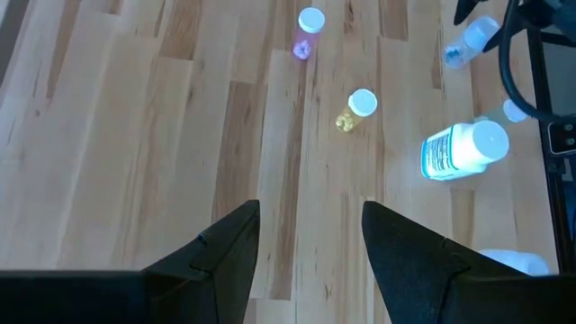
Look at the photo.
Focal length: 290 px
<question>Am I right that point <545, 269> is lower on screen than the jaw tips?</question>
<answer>yes</answer>
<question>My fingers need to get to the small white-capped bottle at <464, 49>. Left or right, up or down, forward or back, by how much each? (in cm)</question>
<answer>20.3 cm right, 6.8 cm up, 28.5 cm forward</answer>
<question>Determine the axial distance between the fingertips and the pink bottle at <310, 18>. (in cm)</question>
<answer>around 23.3 cm</answer>
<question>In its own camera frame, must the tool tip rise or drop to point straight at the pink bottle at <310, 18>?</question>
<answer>up</answer>
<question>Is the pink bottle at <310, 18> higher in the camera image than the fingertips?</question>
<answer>yes</answer>
